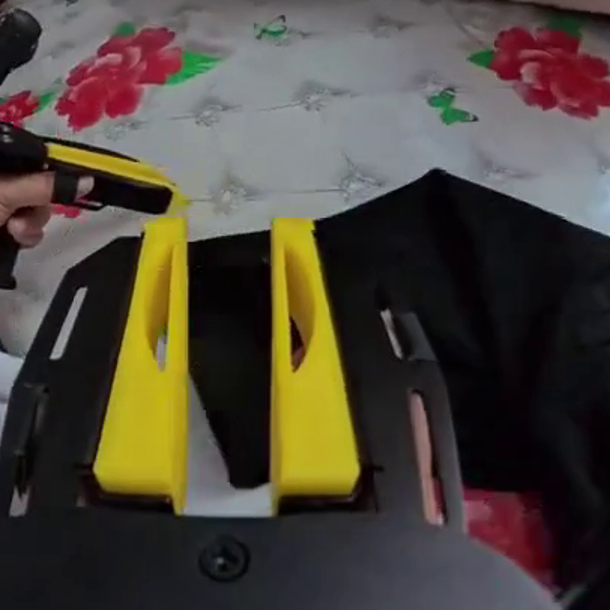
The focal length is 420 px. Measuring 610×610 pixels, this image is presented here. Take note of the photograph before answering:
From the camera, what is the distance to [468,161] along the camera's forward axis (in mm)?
331

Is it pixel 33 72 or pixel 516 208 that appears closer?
pixel 516 208

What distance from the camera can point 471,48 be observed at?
0.375 metres

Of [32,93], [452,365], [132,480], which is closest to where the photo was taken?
[132,480]

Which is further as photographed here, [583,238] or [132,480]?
[583,238]

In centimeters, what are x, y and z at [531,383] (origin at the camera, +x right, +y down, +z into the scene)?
(14.8, 5.4, 26.1)

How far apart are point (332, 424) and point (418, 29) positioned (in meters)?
0.467

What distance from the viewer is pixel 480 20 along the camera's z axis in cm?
38.7

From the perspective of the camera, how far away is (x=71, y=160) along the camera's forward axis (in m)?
0.252

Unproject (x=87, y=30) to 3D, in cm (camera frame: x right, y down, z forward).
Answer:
(-34.1, -44.6, 52.7)

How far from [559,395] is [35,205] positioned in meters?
0.376

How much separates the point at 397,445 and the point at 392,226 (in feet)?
0.879

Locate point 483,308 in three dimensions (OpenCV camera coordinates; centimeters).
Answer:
(12.3, 0.5, 28.5)

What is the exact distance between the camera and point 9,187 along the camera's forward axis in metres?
0.232

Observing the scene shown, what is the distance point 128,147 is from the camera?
404 millimetres

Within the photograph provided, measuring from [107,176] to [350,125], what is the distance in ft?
0.723

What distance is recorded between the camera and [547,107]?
13.26 inches

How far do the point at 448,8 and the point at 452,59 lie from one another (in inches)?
3.76

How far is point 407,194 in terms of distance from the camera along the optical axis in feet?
1.075

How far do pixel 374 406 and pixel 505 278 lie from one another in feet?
0.820

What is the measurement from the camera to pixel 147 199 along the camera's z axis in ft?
0.985

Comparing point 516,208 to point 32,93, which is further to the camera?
point 32,93

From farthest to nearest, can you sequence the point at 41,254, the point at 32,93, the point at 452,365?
the point at 32,93
the point at 41,254
the point at 452,365
